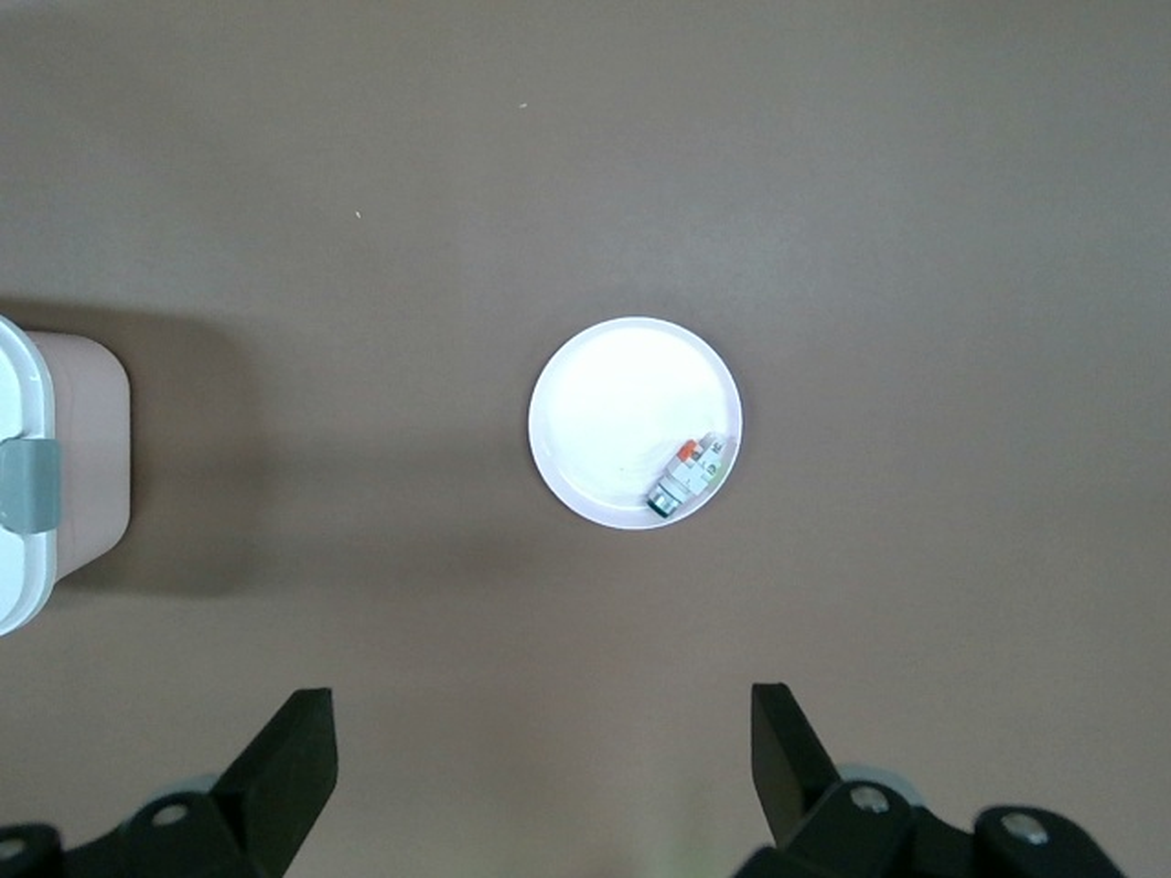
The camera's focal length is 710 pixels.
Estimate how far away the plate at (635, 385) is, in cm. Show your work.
True size ≈ 18.4 cm
Opposite edges: (560, 498), (710, 348)
Apparent size = √((710 − 560)² + (498 − 348)²) = 212 px
Depth = focal length × true size ÷ apparent size = 710 × 18.4 ÷ 212 = 61.6 cm
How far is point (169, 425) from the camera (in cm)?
62.6
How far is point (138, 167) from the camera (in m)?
0.60
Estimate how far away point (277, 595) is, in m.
0.65
